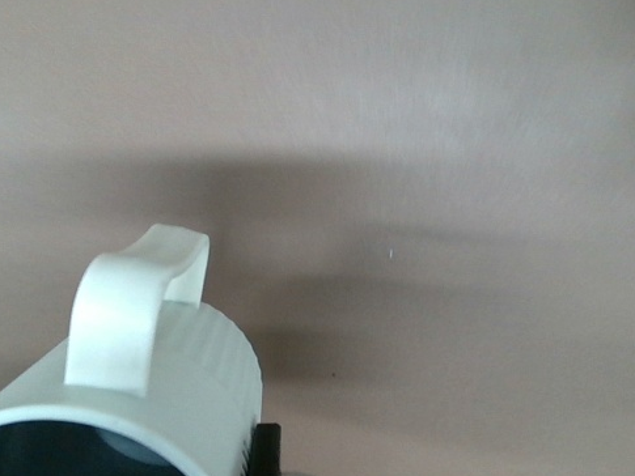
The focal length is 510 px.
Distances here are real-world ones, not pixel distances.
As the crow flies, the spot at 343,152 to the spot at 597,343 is 15 cm.
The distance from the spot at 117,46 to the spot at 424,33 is 14 cm.
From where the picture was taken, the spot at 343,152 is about 24 cm away.
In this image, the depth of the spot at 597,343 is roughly 25 cm.
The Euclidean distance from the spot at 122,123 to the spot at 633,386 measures 28 cm.
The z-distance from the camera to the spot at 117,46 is 24 cm.
